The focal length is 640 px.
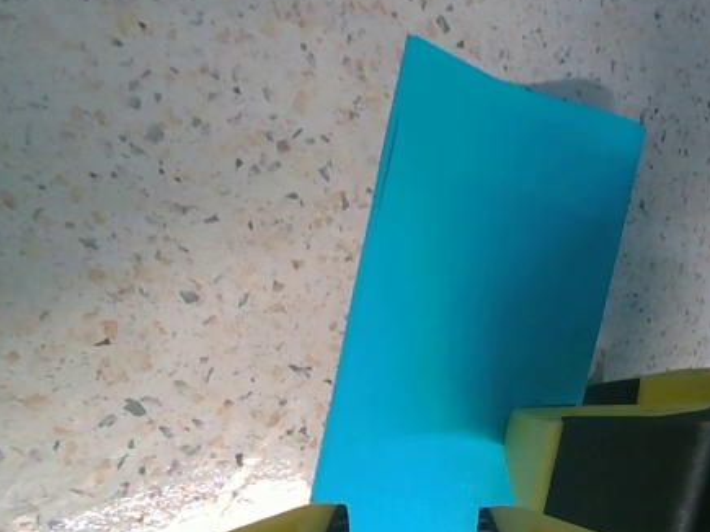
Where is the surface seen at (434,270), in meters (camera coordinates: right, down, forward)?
(0.023, 0.001, 0.181)

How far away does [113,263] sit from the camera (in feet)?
0.440

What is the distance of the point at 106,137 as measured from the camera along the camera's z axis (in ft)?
0.430

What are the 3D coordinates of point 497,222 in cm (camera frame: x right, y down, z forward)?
(4.3, -1.3, 19.1)

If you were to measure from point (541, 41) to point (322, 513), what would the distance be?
16.3 cm

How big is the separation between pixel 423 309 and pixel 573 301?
2.51 inches

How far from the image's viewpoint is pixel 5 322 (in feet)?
0.410

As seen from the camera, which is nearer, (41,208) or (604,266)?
(41,208)

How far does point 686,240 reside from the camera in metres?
0.255

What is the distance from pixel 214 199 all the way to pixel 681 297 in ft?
0.676

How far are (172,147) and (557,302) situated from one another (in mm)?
132

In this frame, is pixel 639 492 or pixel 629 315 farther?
pixel 629 315

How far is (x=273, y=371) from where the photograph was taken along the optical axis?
0.515 ft

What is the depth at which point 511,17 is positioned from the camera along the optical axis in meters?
0.187

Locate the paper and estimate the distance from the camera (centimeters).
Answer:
(487, 271), 19.1 centimeters

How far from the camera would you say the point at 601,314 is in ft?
0.722

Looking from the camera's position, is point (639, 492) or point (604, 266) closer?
point (639, 492)

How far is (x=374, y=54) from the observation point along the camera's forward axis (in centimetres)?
16.2
